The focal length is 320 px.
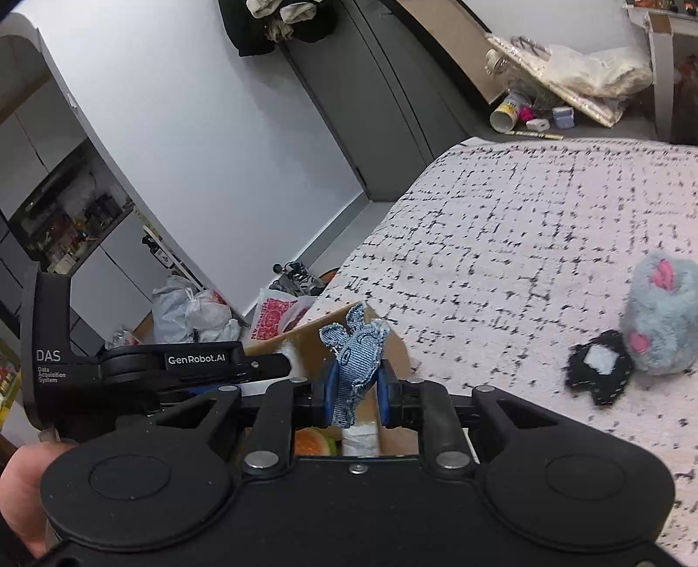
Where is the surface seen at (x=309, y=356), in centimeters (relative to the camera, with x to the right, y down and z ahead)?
(-4.7, 6.8, 31.2)

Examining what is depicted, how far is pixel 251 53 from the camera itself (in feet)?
3.424

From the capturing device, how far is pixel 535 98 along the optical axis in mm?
605

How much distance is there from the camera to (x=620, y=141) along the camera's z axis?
360mm

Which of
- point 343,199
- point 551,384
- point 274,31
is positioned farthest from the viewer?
point 343,199

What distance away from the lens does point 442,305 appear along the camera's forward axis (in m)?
0.350

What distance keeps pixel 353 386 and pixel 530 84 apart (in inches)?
31.28

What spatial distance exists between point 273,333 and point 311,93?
1129 mm

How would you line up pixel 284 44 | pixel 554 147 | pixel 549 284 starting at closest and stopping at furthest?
pixel 549 284 < pixel 554 147 < pixel 284 44

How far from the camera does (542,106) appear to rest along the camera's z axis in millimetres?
587

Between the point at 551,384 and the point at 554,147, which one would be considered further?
the point at 554,147

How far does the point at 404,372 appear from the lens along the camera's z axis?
27.3 centimetres

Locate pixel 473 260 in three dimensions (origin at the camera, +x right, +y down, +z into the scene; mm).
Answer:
(135, -32, 367)

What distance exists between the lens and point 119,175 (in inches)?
37.43

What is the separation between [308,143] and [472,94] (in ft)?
3.200

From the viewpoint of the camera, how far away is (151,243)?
1318 millimetres

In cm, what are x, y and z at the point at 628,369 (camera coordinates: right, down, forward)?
(20.7, 6.3, 17.9)

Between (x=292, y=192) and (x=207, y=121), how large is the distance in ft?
1.687

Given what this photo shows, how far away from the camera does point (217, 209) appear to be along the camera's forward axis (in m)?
1.212

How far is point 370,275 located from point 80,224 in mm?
2585

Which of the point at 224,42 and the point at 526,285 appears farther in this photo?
the point at 224,42

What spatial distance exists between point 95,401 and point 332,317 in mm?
203

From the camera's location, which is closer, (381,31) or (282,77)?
(381,31)
